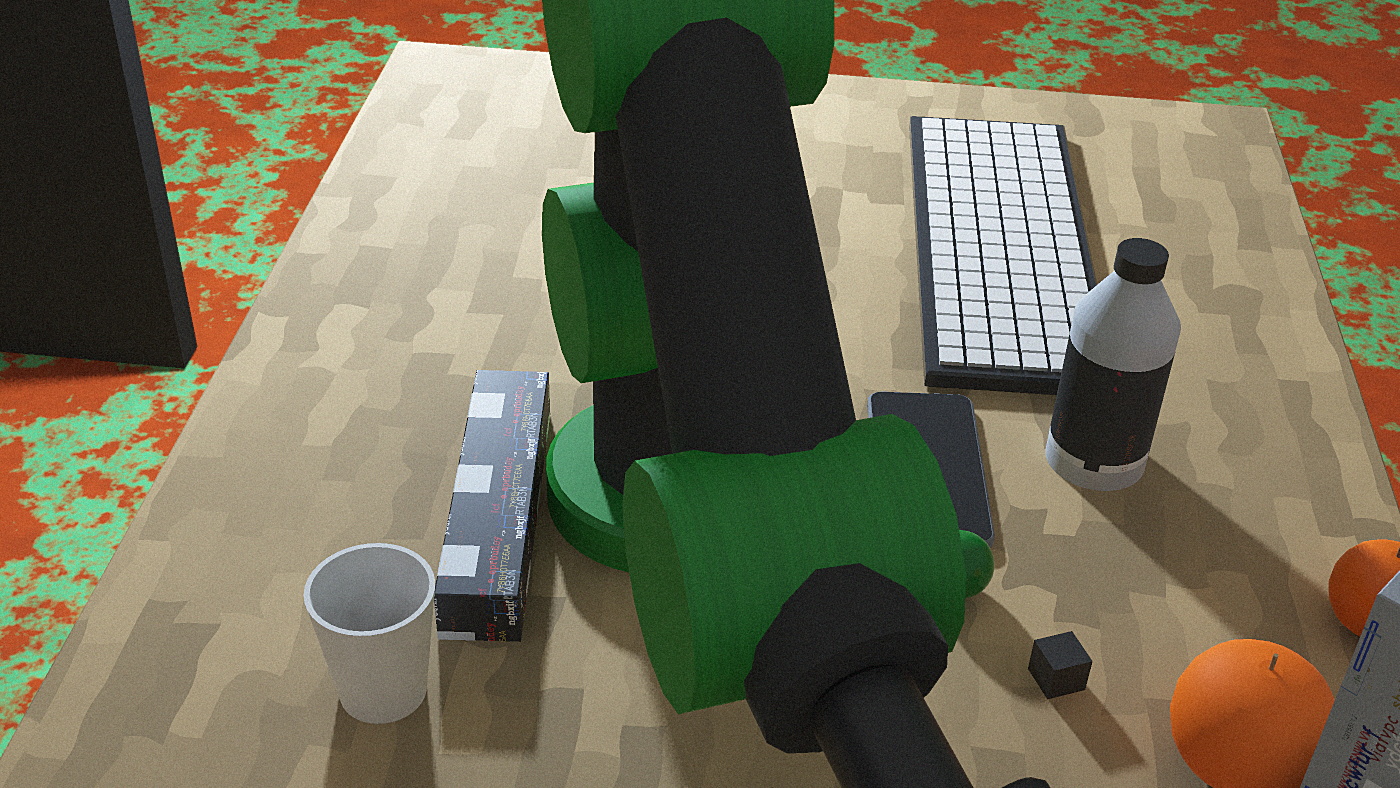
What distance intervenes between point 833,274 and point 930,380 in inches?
5.79

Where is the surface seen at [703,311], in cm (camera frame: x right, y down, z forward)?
(0.2, -3.6, 71.5)

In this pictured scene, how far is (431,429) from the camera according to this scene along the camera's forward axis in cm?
108.3

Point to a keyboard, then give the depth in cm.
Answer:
[996, 252], 123.6 cm

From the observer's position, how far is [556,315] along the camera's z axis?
3.122ft

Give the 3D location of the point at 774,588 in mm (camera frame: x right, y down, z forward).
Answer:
(30, 77, 657)

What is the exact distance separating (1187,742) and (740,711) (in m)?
0.234

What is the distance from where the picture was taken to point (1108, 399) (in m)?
1.011

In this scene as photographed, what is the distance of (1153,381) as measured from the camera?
1.004 meters

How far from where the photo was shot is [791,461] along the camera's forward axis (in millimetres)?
684

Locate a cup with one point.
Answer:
[372,601]

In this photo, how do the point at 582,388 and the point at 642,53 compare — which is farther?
the point at 582,388

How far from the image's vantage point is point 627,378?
3.052 ft

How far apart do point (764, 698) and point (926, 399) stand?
1.589 ft

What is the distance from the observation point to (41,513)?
1899 millimetres

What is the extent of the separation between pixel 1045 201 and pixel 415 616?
66.7cm

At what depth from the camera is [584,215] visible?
873 mm

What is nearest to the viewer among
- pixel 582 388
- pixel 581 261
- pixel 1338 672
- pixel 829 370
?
pixel 829 370

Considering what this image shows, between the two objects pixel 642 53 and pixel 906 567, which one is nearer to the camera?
pixel 906 567
